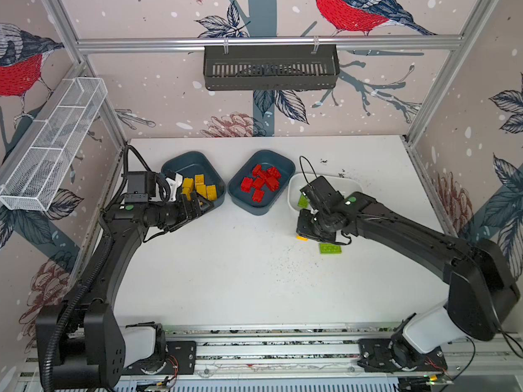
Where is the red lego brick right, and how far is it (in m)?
(272, 181), 1.078 m
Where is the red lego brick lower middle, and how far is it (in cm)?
(272, 171), 111.2 cm
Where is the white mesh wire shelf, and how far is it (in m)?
(53, 142), 0.810 m
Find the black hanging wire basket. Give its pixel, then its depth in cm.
(226, 67), 97.4 cm
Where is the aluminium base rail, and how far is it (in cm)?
(321, 359), 75.4 cm
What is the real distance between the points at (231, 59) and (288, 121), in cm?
37.9
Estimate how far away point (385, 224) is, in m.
0.552
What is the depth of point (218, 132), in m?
1.277
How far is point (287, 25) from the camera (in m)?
0.958
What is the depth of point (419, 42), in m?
0.953
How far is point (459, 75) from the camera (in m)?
1.015
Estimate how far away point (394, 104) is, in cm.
117.9
